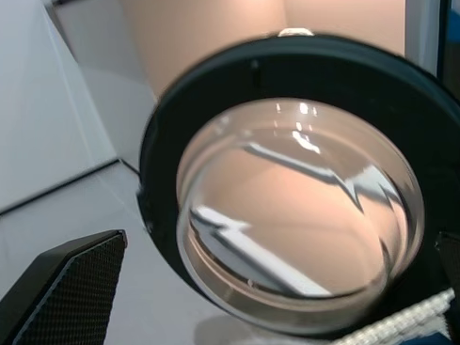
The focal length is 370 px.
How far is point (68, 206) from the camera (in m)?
1.563
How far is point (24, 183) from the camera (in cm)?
164.0
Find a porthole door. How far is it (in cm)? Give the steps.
Location: (296, 208)
Endpoints: (247, 42), (374, 311)
Size in pixels = sqrt((374 - 247)**2 + (311 - 42)**2) = 297 px
True size ~ 32.1 cm
Depth = focal length * true size / size in pixels = 370 * 32.1 / 297 = 40.0 cm
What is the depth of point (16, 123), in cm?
151.6
